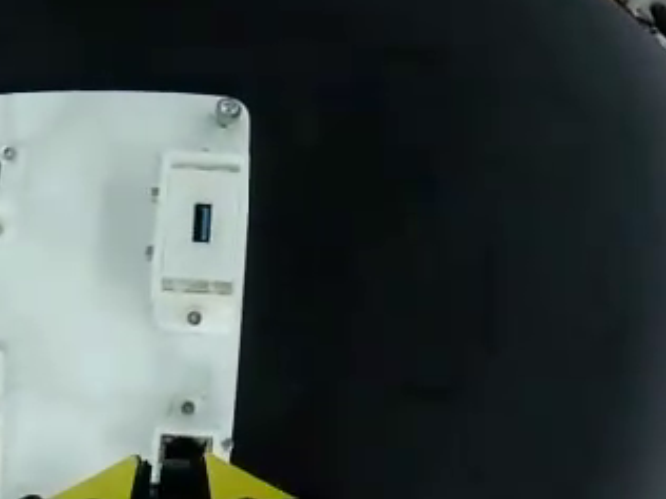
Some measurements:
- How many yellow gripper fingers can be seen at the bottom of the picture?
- There are two yellow fingers.
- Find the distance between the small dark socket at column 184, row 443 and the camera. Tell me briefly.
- About 12.6 cm from the camera.
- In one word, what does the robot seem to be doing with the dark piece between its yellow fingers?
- Inserting
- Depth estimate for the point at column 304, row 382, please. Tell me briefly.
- I'd estimate 15.9 cm.
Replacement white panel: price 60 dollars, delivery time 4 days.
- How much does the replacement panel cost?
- 60 dollars
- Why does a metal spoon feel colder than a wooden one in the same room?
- Metal conducts heat away from your hand faster than wood does.
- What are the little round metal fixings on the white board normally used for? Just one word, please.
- Fastening
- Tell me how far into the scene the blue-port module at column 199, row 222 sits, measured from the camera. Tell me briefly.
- About 13.1 cm from the camera.
